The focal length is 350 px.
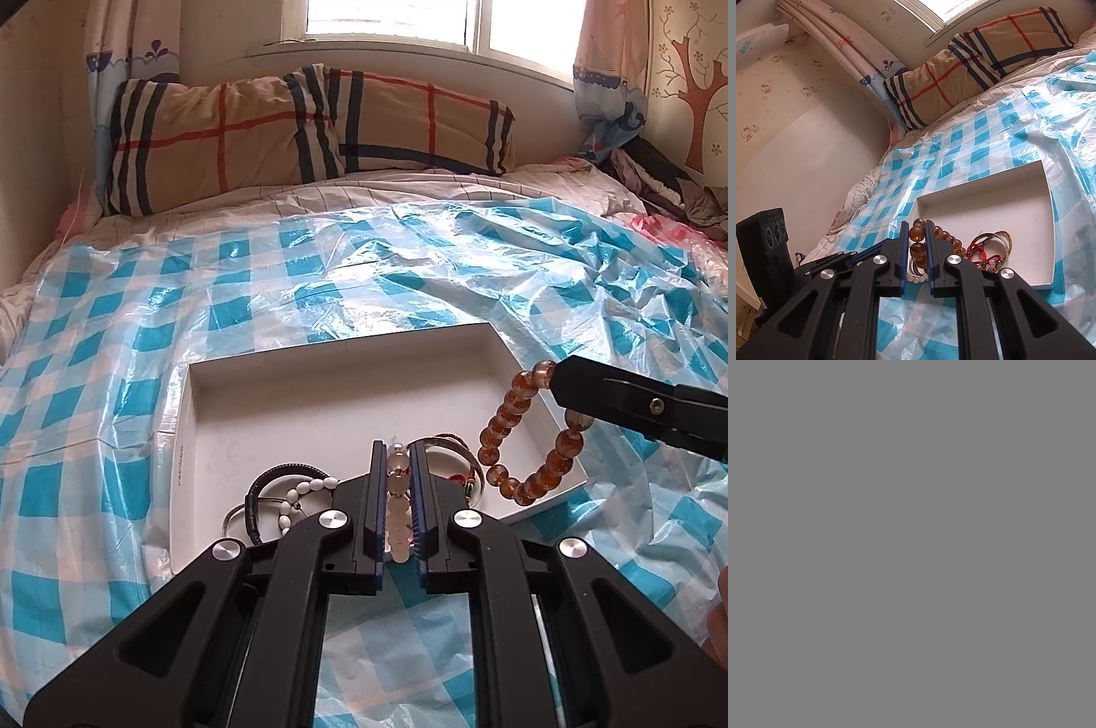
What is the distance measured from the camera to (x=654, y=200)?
2.593 feet

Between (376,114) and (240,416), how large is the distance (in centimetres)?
86.1

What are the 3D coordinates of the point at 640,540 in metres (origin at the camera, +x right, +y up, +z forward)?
(0.211, -0.139, 0.177)

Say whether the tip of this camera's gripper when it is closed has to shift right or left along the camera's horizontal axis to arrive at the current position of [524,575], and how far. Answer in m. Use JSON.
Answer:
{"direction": "right", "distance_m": 0.022}

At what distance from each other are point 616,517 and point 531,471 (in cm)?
8.7

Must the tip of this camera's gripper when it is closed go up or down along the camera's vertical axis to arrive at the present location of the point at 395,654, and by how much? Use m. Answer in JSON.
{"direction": "down", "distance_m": 0.136}

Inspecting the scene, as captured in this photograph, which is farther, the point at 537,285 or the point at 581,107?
the point at 581,107

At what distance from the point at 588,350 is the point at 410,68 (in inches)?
39.08

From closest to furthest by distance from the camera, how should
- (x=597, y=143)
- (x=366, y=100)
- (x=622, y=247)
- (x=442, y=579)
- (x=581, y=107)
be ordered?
(x=442, y=579), (x=622, y=247), (x=366, y=100), (x=581, y=107), (x=597, y=143)

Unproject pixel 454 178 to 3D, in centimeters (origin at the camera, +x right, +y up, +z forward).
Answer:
(21.8, 46.3, 74.9)

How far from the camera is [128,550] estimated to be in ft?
0.610

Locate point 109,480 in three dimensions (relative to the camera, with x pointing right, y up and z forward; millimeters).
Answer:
(-218, -96, 221)

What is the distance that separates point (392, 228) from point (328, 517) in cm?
58.4

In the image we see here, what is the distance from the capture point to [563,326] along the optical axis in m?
0.347

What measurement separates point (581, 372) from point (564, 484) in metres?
0.168

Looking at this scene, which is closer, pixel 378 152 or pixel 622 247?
pixel 622 247

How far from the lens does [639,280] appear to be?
0.439 metres

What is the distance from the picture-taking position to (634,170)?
0.834 m

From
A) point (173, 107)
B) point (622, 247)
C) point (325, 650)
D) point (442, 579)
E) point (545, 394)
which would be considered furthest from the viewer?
point (173, 107)

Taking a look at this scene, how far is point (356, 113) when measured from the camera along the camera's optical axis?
29.41 inches

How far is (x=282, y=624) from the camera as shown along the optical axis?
0.160 feet

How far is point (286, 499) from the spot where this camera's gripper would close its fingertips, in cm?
13.0

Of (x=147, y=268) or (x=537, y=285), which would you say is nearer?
(x=537, y=285)

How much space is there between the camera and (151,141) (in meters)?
0.593

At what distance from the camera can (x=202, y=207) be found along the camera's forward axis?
707mm

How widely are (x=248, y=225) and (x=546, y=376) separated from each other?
2.173ft

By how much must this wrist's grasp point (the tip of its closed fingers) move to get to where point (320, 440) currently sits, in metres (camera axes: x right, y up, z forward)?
(-0.045, -0.026, 0.139)
